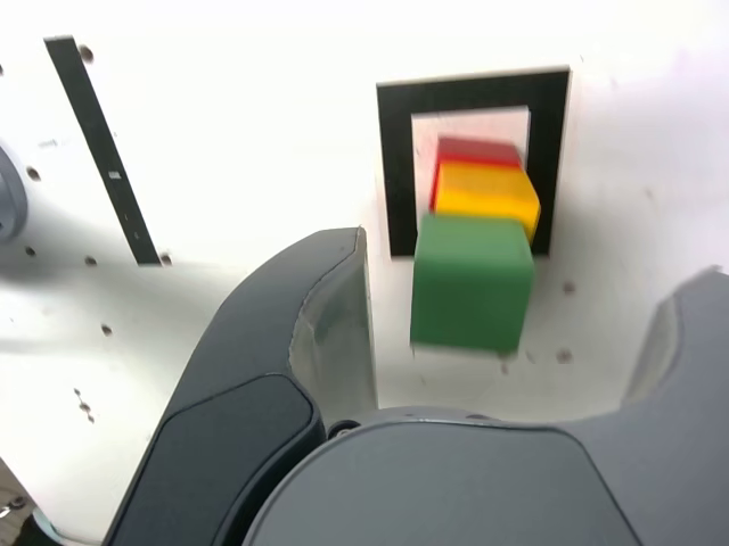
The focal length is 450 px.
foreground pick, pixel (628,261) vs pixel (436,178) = pixel (436,178)
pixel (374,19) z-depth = 8.7 inches
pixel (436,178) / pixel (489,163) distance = 1.0 inches
